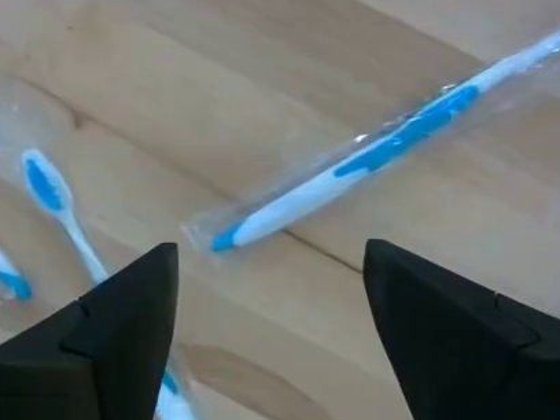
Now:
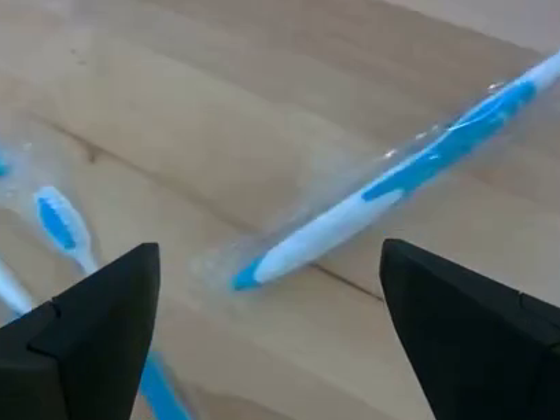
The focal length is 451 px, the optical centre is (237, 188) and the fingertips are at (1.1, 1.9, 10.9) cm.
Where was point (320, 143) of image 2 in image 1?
[299, 123]
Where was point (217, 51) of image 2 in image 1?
[209, 32]
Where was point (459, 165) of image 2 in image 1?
[416, 150]
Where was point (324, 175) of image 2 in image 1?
[300, 151]
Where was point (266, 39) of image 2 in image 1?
[256, 26]
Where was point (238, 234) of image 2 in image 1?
[217, 199]
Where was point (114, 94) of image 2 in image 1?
[104, 63]
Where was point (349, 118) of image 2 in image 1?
[325, 103]
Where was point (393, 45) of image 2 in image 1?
[368, 43]
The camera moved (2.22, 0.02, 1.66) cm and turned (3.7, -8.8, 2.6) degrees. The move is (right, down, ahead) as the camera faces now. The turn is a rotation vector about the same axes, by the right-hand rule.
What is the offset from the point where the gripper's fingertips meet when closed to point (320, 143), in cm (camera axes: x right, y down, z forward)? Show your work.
Match in image 1: (299, 123)
Lens distortion: small
Without the rotation = (299, 123) rotated by (-3.7, 8.8, -2.6) degrees = (368, 146)
Shift in x = 368 - 320 = 48 px
Pixels from centre = 368 - 237 = 131 px
Depth = (focal length * move right - pixels from centre * move ahead) / shift = (451 * 2.22 - 131 * 1.66) / 48 = (1001.22 - 217.46) / 48 = 783.76 / 48 = 16.3 cm
Right of the camera = (x - centre x) * depth / focal length = (320 - 237) * 16.3 / 451 = 3.0 cm
Down from the camera = (y - centre y) * depth / focal length = (143 - 188) * 16.3 / 451 = -1.6 cm
From the fingertips = (right, down, depth) - fingertips = (3.0, -1.6, 16.3) - (1.1, 1.9, 10.9) = (1.9, -3.5, 5.4) cm
Is that point where the fingertips would close? no
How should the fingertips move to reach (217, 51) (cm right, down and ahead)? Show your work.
Match in image 1: (209, 32)
Lens distortion: small
Without the rotation = (209, 32) rotated by (-3.7, 8.8, -2.6) degrees = (272, 64)
Shift in x = 272 - 217 = 55 px
Pixels from centre = 272 - 237 = 35 px
Depth = (focal length * move right - pixels from centre * move ahead) / shift = (451 * 2.22 - 35 * 1.66) / 55 = (1001.22 - 58.1) / 55 = 943.12 / 55 = 17.1 cm
Right of the camera = (x - centre x) * depth / focal length = (217 - 237) * 17.1 / 451 = -0.8 cm
Down from the camera = (y - centre y) * depth / focal length = (51 - 188) * 17.1 / 451 = -5.2 cm
From the fingertips = (right, down, depth) - fingertips = (-0.8, -5.2, 17.1) - (1.1, 1.9, 10.9) = (-1.9, -7.1, 6.2) cm
Is that point where the fingertips would close? no
